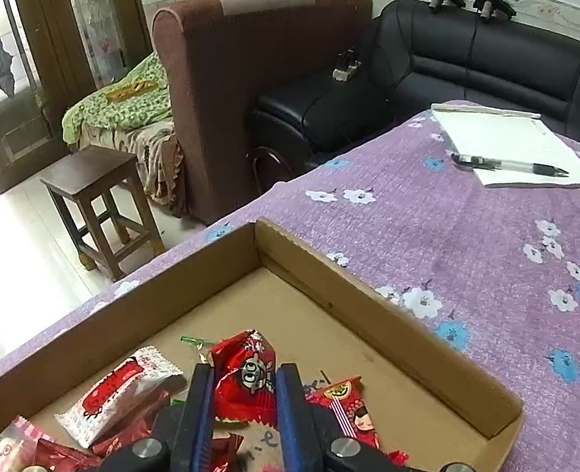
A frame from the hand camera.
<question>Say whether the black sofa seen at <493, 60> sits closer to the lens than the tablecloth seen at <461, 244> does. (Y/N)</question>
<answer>N</answer>
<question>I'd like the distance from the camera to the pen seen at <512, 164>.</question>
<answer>0.36 metres</answer>
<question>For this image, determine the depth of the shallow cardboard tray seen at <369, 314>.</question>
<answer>0.20 metres</answer>
